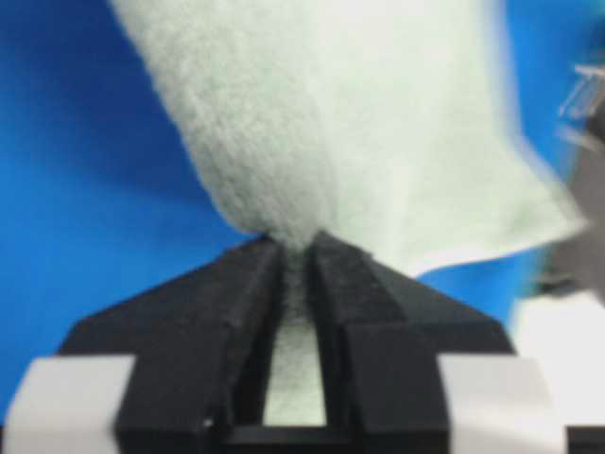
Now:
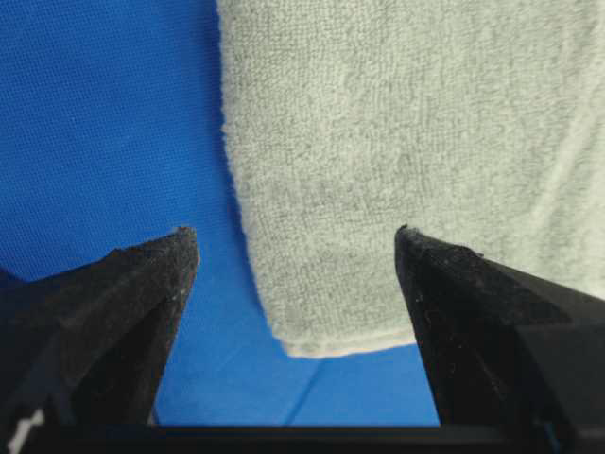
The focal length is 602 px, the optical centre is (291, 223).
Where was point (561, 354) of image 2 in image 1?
on the gripper
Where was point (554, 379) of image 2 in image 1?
on the gripper
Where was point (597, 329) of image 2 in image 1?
on the gripper
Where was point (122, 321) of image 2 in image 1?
on the gripper
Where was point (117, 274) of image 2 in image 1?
on the gripper
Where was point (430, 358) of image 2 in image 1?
on the gripper
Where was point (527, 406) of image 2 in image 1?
on the gripper
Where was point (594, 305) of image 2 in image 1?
on the gripper
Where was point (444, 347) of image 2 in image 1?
on the gripper
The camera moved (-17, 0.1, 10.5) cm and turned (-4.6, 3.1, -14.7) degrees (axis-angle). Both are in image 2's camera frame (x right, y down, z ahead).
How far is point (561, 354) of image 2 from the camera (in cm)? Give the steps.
Same point in image 1: it moves with the camera, so can't triangulate
Estimated depth ≈ 8.9 cm
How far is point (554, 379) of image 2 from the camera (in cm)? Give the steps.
Same point in image 1: it moves with the camera, so can't triangulate
Estimated depth ≈ 8.7 cm
